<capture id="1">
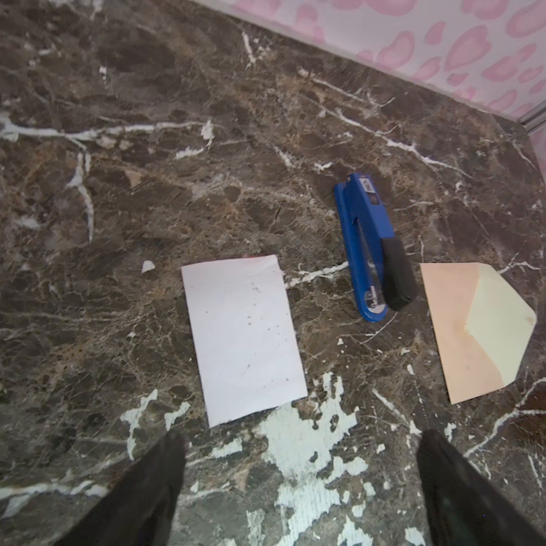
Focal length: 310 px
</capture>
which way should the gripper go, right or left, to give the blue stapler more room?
Left

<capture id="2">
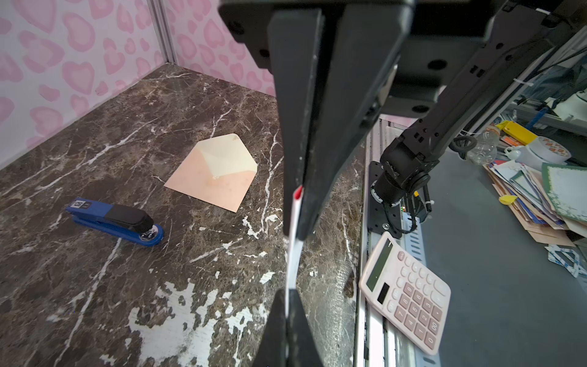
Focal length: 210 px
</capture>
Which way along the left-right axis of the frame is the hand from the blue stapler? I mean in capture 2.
Right

